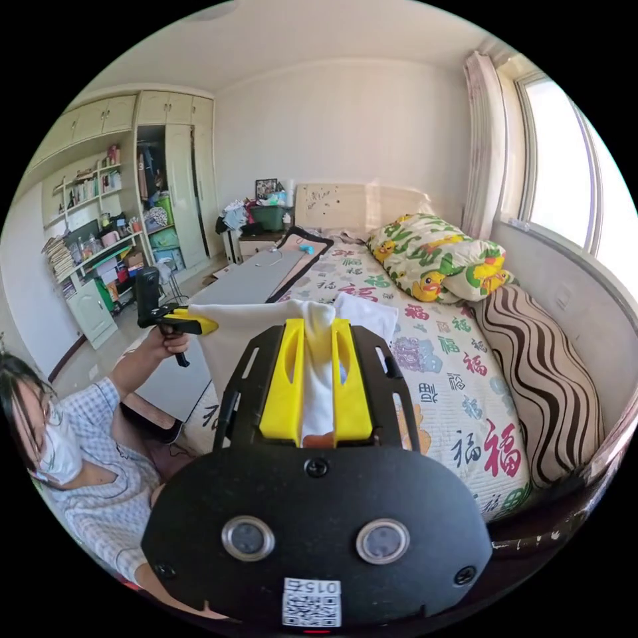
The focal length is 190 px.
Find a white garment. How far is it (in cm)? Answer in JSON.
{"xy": [382, 319], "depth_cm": 74.7}
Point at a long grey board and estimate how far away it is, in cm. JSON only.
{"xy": [249, 282], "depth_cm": 111.9}
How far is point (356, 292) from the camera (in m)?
1.023
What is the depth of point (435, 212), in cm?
173.8
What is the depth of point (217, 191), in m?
2.306
